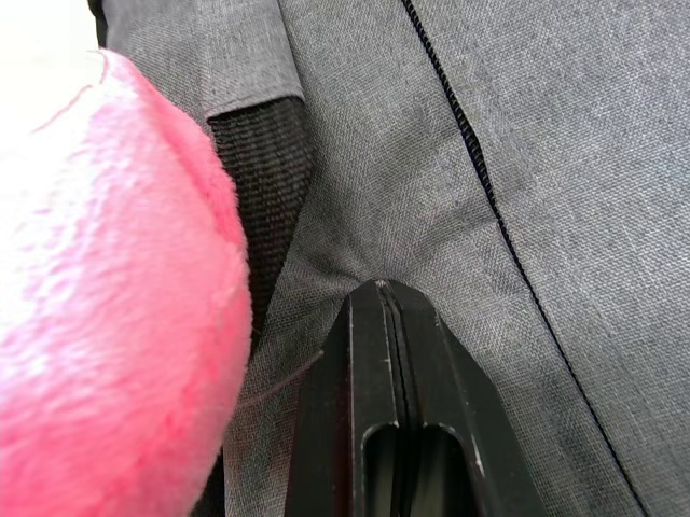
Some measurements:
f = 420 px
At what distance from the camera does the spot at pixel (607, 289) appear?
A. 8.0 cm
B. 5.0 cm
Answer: A.
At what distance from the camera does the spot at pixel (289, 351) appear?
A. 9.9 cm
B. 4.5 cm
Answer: A.
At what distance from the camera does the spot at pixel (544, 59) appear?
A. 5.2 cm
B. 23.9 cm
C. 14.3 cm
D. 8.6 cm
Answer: D.
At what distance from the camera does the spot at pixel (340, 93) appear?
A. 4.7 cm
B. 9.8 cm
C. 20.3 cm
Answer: B.
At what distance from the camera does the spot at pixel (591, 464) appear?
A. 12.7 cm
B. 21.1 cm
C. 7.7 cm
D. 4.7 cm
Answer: C.
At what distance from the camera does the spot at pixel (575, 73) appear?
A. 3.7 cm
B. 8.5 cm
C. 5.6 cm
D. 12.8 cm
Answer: B.
